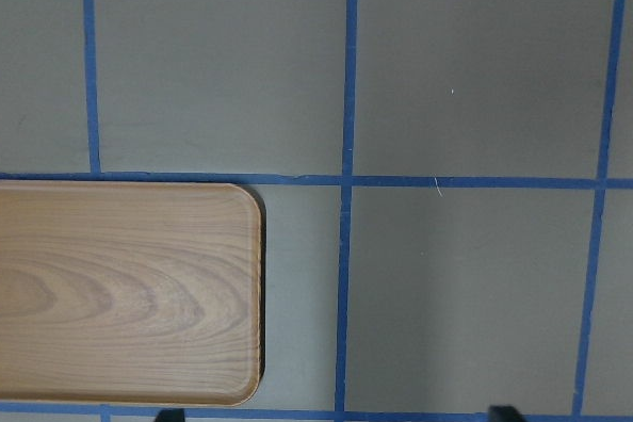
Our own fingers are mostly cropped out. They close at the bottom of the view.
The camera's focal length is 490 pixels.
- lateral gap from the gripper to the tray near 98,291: Left: 21cm
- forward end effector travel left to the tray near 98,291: 33cm
